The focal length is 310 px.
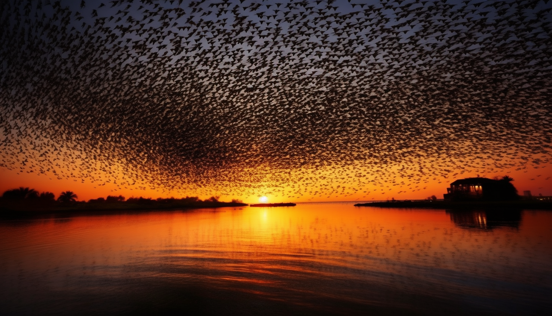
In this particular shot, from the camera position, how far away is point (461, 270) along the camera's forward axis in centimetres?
1073

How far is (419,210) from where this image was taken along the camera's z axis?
193ft

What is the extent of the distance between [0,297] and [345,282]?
378 inches

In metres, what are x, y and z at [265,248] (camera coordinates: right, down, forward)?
(-0.57, 4.82, 16.47)

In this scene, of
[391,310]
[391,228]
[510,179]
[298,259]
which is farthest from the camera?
[510,179]

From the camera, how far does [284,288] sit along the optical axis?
350 inches

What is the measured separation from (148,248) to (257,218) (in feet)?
110

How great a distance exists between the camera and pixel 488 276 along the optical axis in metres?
9.99

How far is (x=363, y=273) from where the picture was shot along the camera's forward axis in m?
10.8

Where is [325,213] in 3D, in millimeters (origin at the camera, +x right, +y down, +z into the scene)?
(10532, 11742, 66062)

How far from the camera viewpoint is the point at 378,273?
10.6 metres

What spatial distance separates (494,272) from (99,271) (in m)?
13.8

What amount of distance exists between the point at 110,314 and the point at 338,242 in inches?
537

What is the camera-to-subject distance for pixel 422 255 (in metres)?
13.8

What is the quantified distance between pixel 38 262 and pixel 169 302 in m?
9.17

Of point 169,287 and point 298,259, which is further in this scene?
point 298,259

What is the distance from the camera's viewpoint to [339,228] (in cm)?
2800

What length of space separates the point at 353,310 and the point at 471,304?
2976 mm

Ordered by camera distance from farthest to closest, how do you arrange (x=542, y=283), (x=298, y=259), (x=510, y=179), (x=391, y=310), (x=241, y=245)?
(x=510, y=179)
(x=241, y=245)
(x=298, y=259)
(x=542, y=283)
(x=391, y=310)

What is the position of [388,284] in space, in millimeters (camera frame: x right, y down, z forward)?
(3353, 3773, 9289)

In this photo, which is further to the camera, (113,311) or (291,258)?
(291,258)

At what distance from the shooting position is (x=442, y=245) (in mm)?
15977

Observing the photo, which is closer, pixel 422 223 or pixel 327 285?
pixel 327 285
